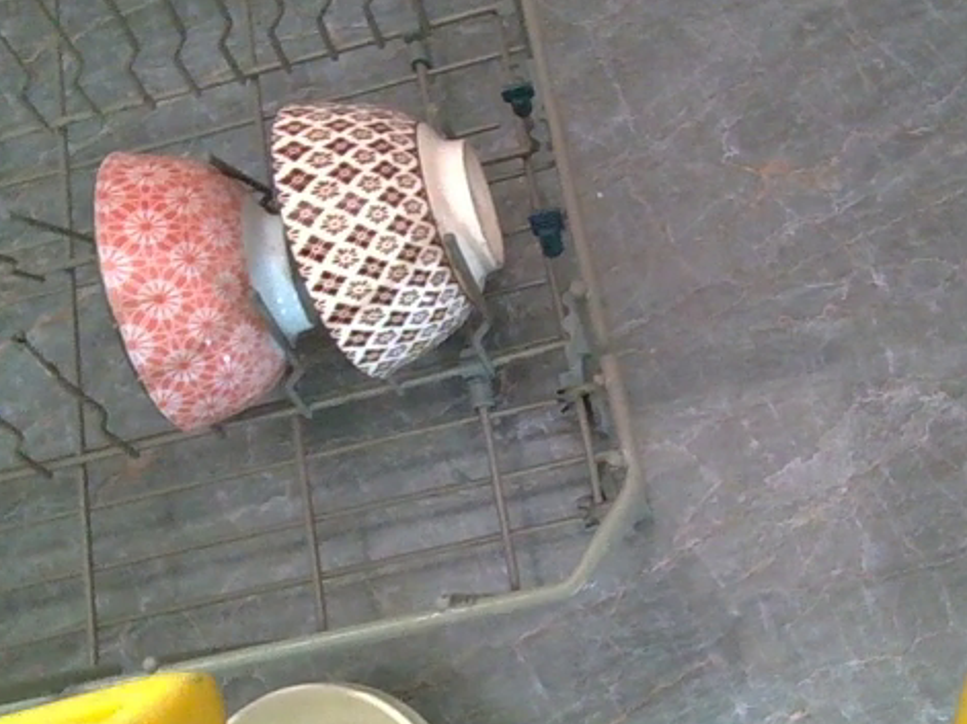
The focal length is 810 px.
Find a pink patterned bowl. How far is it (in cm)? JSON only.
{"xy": [169, 214], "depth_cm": 29.0}
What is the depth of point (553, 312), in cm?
41.1
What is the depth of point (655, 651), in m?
0.369
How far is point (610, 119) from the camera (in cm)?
43.5
